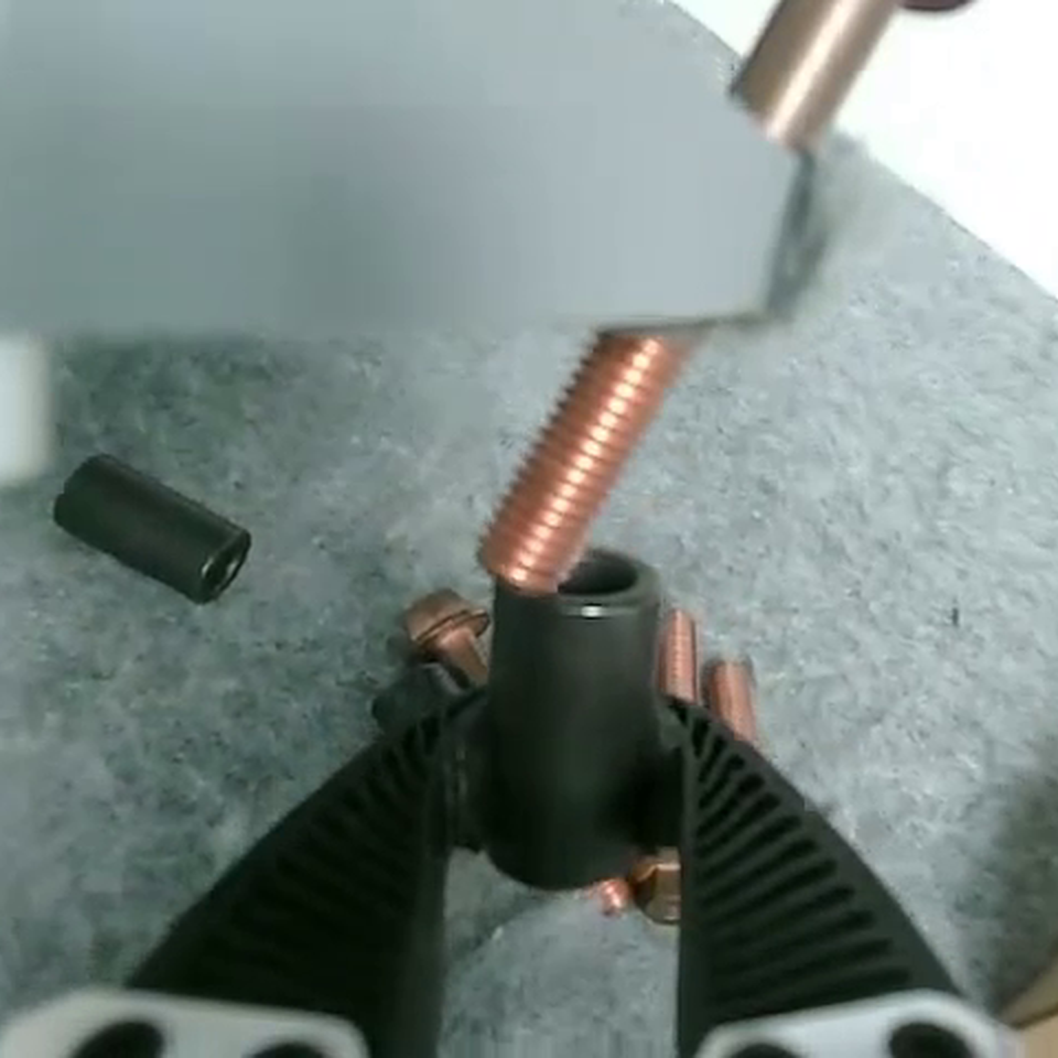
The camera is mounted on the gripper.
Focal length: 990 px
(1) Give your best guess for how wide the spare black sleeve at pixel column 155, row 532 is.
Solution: My estimate is 1.8 centimeters.
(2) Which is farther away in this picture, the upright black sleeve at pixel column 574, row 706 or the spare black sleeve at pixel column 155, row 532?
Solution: The spare black sleeve is farther.
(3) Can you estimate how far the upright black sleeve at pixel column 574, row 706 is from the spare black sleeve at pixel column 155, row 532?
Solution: approx 12.1 centimeters
